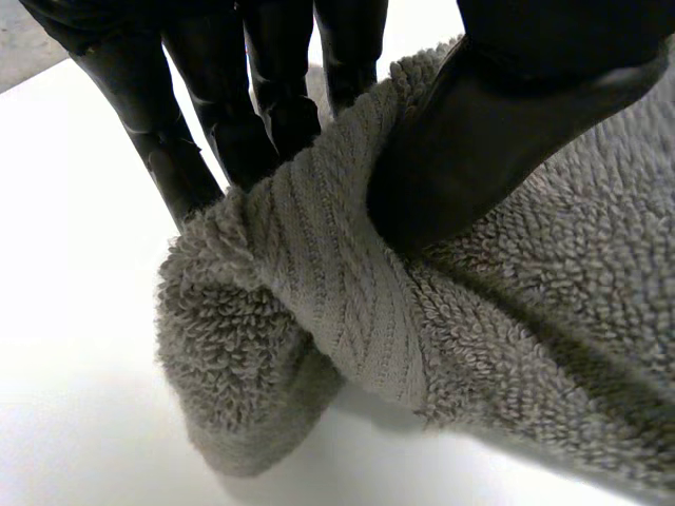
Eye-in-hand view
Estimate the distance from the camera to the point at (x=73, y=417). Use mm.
Approx. 256 mm
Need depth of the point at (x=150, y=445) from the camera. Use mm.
Approx. 244 mm
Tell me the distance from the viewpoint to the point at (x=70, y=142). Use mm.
Approx. 388 mm
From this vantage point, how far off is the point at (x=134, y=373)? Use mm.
Approx. 267 mm
